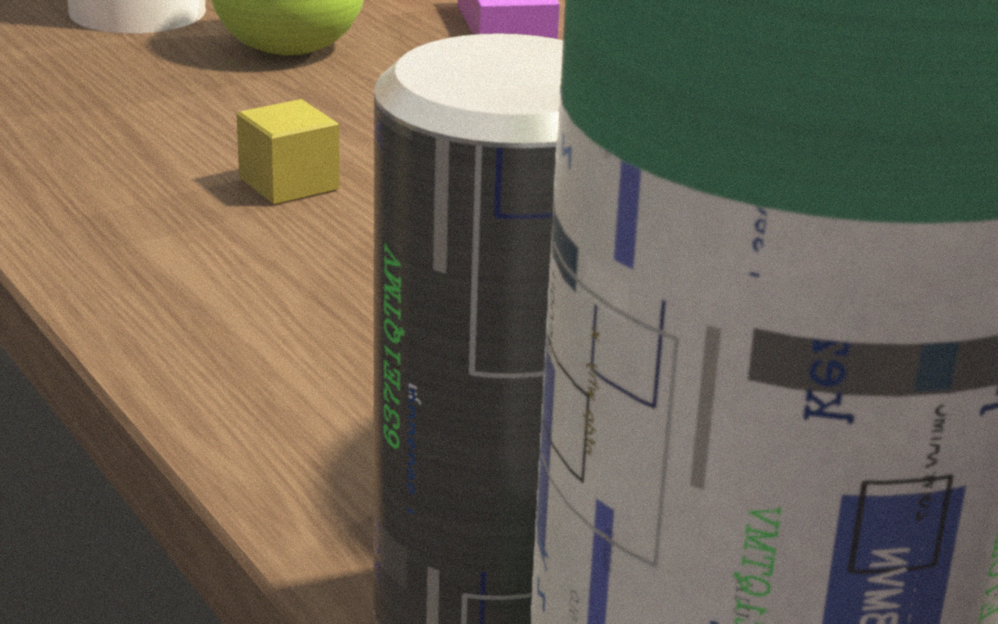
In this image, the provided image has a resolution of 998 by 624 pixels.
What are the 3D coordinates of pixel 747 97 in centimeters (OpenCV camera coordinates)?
(3.3, -2.8, 23.0)

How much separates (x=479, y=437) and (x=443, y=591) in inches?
1.59

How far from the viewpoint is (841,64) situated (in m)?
0.22

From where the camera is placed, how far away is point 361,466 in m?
0.46

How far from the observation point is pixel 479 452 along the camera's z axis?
0.35m

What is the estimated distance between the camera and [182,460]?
45.7 cm

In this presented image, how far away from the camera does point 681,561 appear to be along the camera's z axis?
26.7 cm

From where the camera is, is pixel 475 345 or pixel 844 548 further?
pixel 475 345

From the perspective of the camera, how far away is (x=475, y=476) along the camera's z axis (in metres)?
0.35

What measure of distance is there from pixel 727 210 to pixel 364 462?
0.778ft

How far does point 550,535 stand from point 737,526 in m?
0.04

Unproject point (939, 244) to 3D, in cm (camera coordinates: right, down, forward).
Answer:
(5.9, -0.9, 23.4)

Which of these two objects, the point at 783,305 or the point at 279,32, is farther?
the point at 279,32

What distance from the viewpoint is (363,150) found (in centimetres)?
64.6

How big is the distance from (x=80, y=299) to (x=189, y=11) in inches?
10.29

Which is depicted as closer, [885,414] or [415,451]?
[885,414]

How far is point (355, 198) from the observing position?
0.61 meters

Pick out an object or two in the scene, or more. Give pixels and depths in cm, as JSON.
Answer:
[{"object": "block", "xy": [511, 17], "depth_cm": 74.7}]
